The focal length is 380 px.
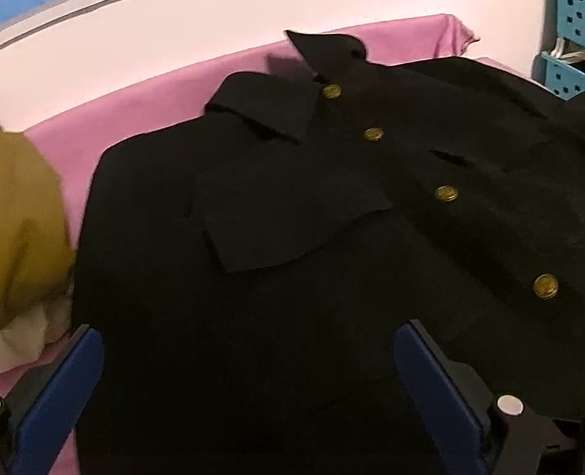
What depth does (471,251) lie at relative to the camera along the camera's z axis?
0.197 metres

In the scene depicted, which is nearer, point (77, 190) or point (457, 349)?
point (457, 349)

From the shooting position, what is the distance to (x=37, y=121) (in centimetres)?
28.4

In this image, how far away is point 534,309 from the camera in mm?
169

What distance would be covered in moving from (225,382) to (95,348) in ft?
0.242

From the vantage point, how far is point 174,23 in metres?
0.301

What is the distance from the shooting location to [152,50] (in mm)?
308

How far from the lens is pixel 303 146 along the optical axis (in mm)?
269

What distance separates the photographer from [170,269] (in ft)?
0.644

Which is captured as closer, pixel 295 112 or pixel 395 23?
pixel 295 112

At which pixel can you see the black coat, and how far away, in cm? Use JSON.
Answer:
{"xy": [369, 242], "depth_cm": 20.9}

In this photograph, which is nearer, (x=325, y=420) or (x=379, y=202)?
(x=325, y=420)

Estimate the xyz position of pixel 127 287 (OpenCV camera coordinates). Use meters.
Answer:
(-0.086, 0.028, 0.183)

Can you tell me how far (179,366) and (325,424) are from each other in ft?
0.236

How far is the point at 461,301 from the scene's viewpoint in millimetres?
180

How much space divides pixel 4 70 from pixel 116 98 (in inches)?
4.56

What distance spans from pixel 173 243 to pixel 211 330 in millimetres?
61

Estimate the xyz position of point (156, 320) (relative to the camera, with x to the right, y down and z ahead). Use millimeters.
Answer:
(-67, 42, 175)
